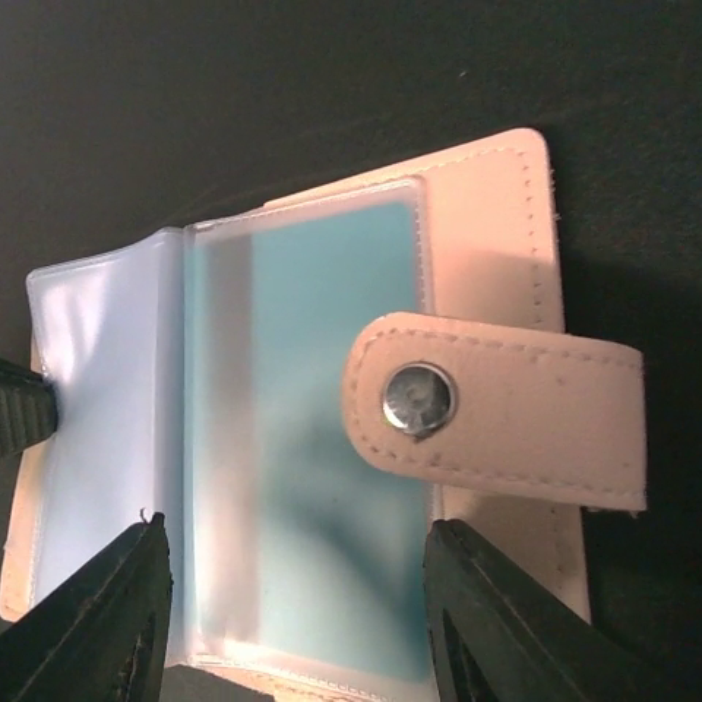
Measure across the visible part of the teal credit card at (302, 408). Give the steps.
Actual size ≈ 8.8 cm
Edge pixels: (298, 222), (308, 659)
Apparent size = sqrt((308 - 298)^2 + (659 - 222)^2) = 437 px
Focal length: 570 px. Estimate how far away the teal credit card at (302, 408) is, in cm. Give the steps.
Distance = focal length * actual size / apparent size = 570 * 8.8 / 437 = 11.5 cm
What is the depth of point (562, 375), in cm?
7.0
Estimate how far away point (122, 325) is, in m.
0.15
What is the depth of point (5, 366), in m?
0.16
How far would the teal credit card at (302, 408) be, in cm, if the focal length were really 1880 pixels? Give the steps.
Distance = focal length * actual size / apparent size = 1880 * 8.8 / 437 = 37.9 cm
